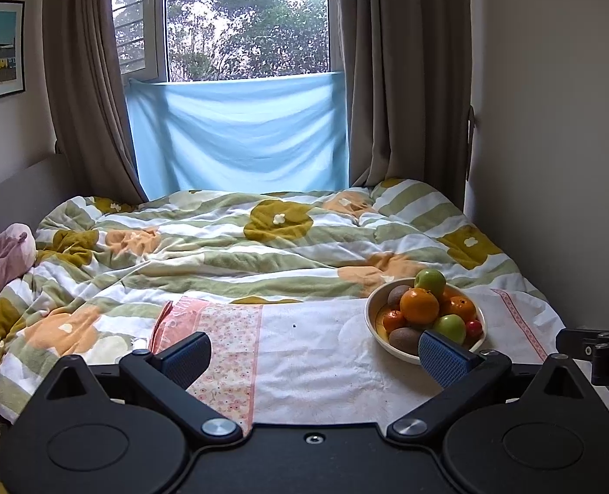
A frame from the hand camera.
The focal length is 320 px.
(1) Q: distance between point (102, 133) and the cream bowl at (370, 306)?
Solution: approximately 152.7 cm
(2) I need to know: is the cream bowl at (370, 306) over 80 cm from the camera? Reply YES or NO.
Solution: NO
(3) What depth would a depth sensor at the camera report for point (387, 187)?
Solution: approximately 139.0 cm
(4) What depth does the camera see the rumpled flowered duvet at (233, 242) at?
Solution: approximately 111.5 cm
(5) Where along the depth axis is the white cloth at (319, 349), counting from the camera?
Solution: approximately 46.5 cm
(6) What's the distance from my viewpoint to point (176, 213)?
Solution: approximately 134.9 cm
(7) Say which is nearer to the lens: point (422, 10) or point (544, 78).
Solution: point (544, 78)
